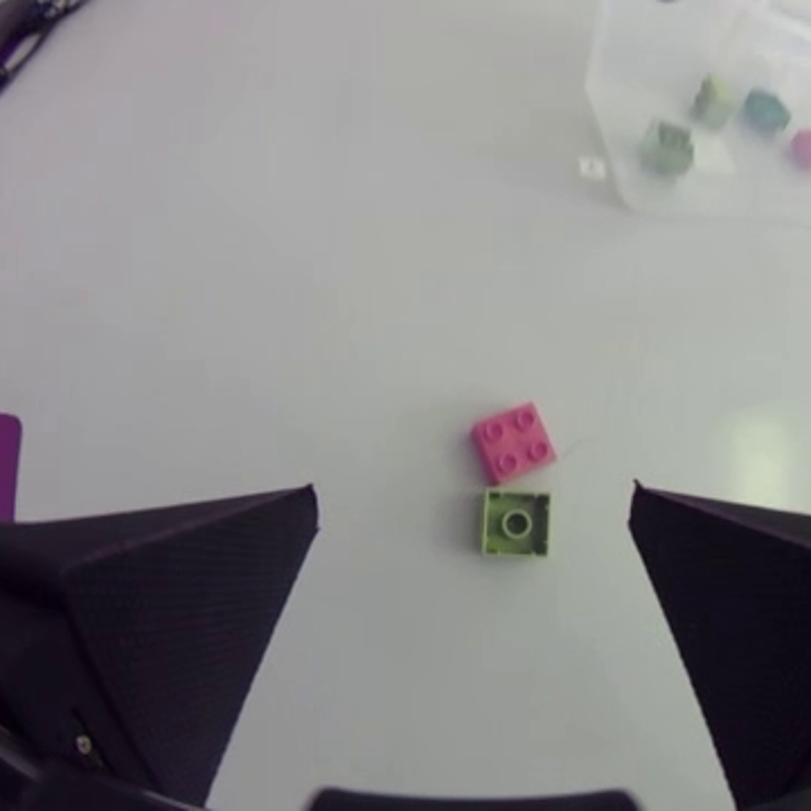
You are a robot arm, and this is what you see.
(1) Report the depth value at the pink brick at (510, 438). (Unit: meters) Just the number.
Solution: 0.242
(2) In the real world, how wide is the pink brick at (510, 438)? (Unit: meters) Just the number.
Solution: 0.033
